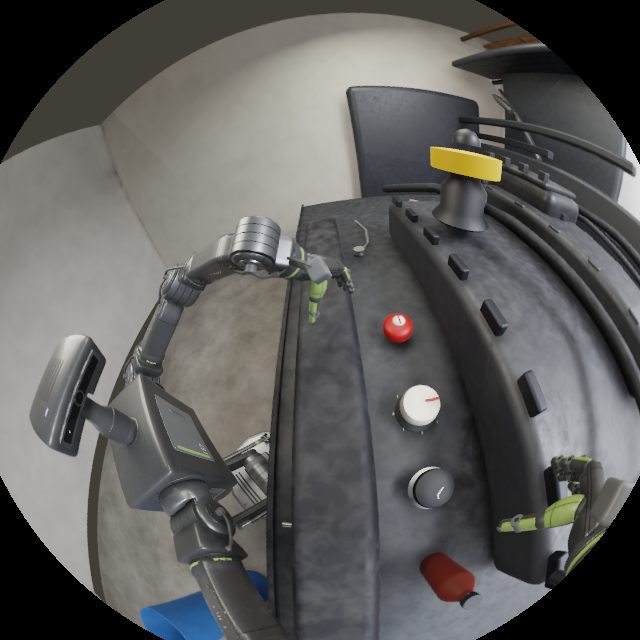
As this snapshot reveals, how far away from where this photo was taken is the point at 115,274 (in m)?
1.941

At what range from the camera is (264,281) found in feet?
8.015

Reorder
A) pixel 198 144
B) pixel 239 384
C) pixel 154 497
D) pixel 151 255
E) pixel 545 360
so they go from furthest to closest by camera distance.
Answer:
pixel 151 255
pixel 198 144
pixel 239 384
pixel 545 360
pixel 154 497

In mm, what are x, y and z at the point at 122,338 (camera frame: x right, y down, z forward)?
(-2681, 251, 2028)

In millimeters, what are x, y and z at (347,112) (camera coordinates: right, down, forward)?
(308, -2321, 1583)

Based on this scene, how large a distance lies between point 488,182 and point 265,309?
208.5 centimetres

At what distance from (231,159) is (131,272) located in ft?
7.010

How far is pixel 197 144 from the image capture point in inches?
67.11

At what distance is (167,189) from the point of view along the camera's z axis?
6.780 ft

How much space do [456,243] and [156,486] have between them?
3.420ft

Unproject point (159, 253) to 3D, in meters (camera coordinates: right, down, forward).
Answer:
(-2.732, -1.132, 2.813)

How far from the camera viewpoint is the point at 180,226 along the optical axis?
8.302 ft

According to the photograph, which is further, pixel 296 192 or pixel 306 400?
pixel 296 192

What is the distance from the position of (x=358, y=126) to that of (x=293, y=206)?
4.311 ft

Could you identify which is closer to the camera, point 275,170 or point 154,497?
point 154,497

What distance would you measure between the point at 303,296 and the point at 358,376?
0.305m

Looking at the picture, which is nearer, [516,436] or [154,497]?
[154,497]

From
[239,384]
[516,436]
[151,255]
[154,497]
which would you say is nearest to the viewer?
[154,497]

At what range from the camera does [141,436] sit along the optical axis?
26.6 cm

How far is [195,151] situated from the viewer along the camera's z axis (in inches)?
69.65

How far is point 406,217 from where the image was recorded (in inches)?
32.73

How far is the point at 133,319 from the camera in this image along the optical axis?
2.266 meters

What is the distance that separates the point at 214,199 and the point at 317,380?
292.0cm
